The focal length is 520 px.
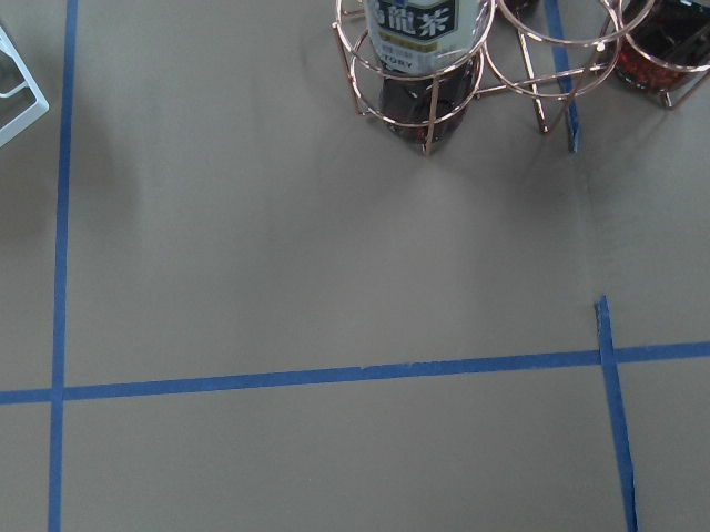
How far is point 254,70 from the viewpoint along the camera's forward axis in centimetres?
41.6

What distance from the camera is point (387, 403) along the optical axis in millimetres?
359

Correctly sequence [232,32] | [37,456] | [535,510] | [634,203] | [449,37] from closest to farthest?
[449,37], [535,510], [634,203], [37,456], [232,32]

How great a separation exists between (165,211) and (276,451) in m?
0.202

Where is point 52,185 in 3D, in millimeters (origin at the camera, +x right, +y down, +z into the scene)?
(-248, -68, 422)

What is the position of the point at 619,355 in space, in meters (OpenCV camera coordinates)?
(0.177, 0.058, 0.345)

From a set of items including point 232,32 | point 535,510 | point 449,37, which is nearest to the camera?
point 449,37

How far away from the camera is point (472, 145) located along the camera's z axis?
0.382 m

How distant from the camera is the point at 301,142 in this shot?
0.400m

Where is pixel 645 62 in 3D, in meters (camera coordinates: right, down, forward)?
(0.187, -0.133, 0.331)

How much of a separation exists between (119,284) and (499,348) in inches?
11.38

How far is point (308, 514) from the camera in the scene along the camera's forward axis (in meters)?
0.354

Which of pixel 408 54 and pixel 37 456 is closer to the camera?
pixel 408 54

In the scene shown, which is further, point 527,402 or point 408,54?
point 527,402

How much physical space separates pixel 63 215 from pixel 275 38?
223 mm

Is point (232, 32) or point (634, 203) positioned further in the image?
point (232, 32)

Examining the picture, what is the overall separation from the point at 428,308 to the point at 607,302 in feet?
0.396

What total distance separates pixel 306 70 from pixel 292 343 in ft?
0.705

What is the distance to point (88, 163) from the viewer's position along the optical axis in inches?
16.58

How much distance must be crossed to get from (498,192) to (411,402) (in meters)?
0.163

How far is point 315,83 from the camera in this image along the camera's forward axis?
40.7 centimetres

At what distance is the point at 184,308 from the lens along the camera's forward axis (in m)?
0.390

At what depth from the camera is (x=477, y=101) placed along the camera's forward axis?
15.26 inches
